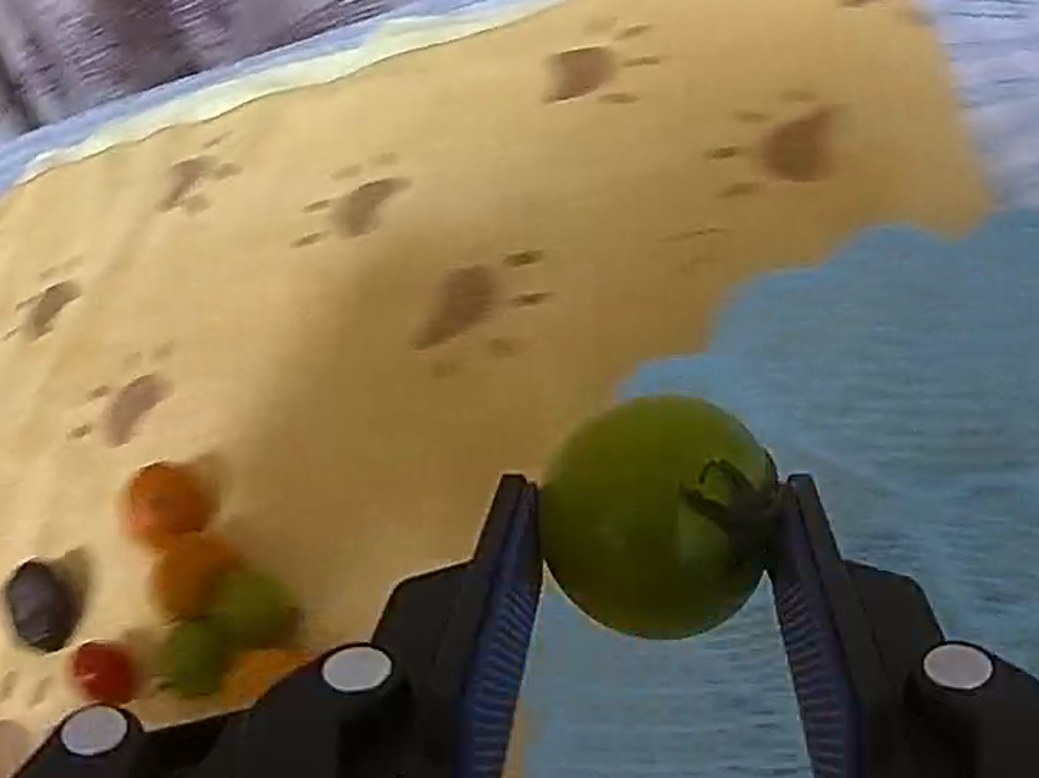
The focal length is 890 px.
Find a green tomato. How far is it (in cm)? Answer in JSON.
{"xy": [653, 538], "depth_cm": 10.6}
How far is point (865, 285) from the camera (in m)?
0.25
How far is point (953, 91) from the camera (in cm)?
36.1
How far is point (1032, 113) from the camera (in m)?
0.35
